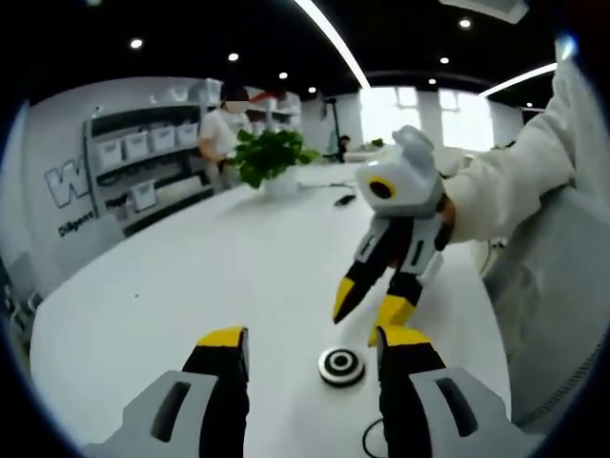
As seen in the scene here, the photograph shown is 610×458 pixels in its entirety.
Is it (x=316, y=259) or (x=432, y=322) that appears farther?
(x=316, y=259)

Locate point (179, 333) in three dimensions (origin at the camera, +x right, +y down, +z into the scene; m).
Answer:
(-0.179, 0.138, 0.213)

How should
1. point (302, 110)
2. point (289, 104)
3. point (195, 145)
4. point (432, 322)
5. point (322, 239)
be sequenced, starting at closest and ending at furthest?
point (432, 322)
point (322, 239)
point (195, 145)
point (289, 104)
point (302, 110)

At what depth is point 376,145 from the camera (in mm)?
3636

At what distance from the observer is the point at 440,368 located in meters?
0.053

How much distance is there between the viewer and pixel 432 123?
3530 mm

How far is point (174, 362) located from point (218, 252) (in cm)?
29.1

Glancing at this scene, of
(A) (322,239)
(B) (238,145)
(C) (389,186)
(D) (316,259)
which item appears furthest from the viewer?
(B) (238,145)

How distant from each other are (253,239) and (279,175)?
1.211 ft

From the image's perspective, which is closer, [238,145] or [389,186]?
[389,186]

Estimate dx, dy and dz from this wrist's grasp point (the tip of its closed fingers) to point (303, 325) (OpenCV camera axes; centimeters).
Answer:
(-1.0, 5.1, 10.9)

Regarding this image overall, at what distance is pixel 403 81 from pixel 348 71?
136.0 cm

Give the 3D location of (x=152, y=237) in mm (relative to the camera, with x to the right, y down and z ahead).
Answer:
(-603, 12, 611)

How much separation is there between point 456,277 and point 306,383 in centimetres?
26.1

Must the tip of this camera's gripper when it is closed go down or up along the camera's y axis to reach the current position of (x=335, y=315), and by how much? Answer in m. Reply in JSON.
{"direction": "down", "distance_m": 0.025}

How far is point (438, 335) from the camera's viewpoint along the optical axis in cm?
17.2

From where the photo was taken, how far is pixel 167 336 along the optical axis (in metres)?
0.206

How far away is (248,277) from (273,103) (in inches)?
145.13

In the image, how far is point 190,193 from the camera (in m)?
2.176

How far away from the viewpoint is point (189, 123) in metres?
2.024

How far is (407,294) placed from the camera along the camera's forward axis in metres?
0.153

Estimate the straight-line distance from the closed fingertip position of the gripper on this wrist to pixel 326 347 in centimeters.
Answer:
10.0

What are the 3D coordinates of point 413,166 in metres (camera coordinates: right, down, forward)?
(0.091, -0.059, 0.153)

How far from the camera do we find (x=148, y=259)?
0.442 metres

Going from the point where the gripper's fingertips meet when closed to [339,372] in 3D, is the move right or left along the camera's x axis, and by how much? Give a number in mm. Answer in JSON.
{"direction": "right", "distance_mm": 23}

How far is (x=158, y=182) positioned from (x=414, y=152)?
8.743ft

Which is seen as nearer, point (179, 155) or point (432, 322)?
point (432, 322)
